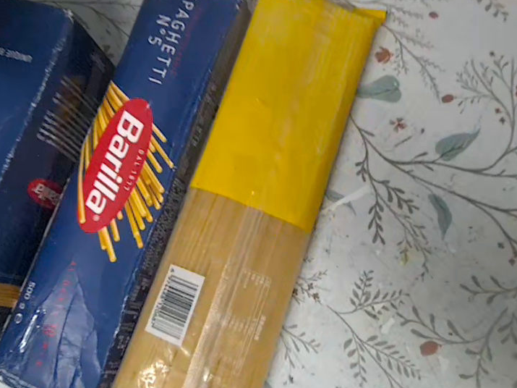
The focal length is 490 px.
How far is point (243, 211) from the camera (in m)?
0.296
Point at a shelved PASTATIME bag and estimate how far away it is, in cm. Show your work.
Position in the image: (189, 386)
Endpoints: (175, 225), (300, 265)
Apparent size = sqrt((300 - 175)**2 + (265 - 225)**2) = 131 px
True size ~ 7.9 cm
Distance = focal length * true size / apparent size = 490 * 7.9 / 131 = 29.5 cm
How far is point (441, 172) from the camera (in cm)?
31.8
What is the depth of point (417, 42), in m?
0.346
